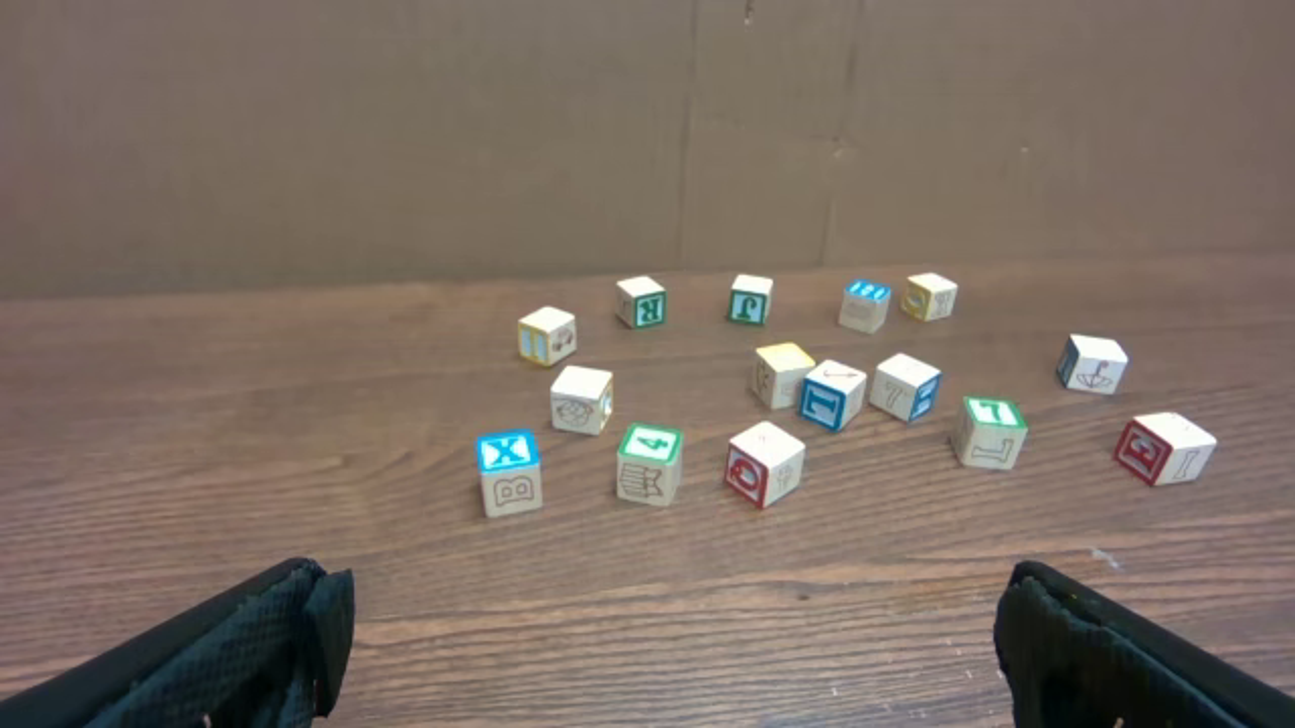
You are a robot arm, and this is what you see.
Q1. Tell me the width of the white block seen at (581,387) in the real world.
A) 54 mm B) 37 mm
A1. B

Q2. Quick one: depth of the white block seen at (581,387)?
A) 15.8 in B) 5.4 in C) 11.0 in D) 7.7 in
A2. A

